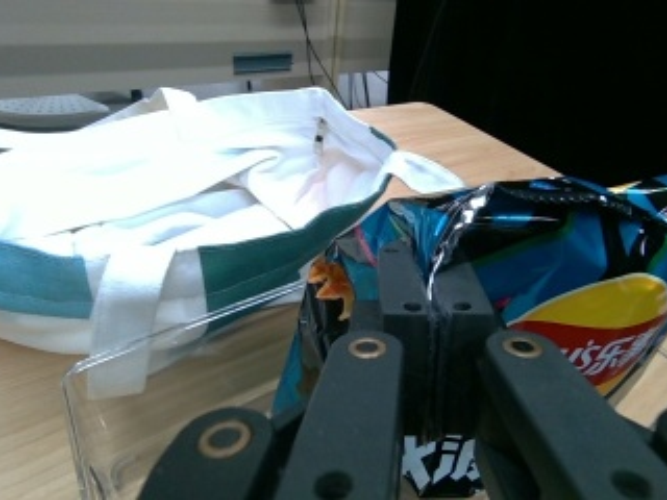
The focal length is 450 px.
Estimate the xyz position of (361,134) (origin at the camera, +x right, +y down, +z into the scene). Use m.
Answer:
(0.023, -0.092, 0.358)

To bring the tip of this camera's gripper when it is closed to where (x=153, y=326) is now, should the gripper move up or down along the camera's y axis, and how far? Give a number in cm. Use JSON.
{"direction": "down", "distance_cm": 2.6}

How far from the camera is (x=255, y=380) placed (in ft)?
0.95

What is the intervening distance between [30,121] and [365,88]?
49.11 inches

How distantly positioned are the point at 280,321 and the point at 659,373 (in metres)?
0.28

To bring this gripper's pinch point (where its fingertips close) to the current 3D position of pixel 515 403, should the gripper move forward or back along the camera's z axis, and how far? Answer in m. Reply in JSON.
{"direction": "back", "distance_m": 0.053}

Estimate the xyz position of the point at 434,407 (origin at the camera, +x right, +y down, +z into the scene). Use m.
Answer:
(0.019, 0.030, 0.083)

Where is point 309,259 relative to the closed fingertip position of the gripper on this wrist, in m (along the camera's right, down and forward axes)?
(-0.032, -0.002, 0.152)

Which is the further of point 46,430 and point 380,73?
point 380,73

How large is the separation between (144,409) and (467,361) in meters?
0.24

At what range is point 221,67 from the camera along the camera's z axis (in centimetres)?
148.5

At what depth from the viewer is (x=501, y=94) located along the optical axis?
1493 mm

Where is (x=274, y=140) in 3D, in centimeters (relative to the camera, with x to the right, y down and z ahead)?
(-5.2, -9.7, 40.5)

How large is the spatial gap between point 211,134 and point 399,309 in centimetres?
36.0

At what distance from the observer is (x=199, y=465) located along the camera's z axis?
2.07 inches

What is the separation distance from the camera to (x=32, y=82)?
128.1 centimetres

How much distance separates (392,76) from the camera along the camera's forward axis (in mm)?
1549

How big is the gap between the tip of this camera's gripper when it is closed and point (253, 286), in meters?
0.14

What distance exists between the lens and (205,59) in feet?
4.74

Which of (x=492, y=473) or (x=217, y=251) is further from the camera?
(x=217, y=251)

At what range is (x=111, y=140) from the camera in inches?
15.06

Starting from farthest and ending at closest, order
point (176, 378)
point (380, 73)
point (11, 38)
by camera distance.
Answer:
1. point (380, 73)
2. point (11, 38)
3. point (176, 378)

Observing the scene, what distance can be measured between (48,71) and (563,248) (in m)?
1.52

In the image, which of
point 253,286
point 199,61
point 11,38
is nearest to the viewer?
point 253,286

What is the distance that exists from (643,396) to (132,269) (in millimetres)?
323

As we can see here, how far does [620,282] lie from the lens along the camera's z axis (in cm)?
11.8

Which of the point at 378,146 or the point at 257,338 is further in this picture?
the point at 378,146
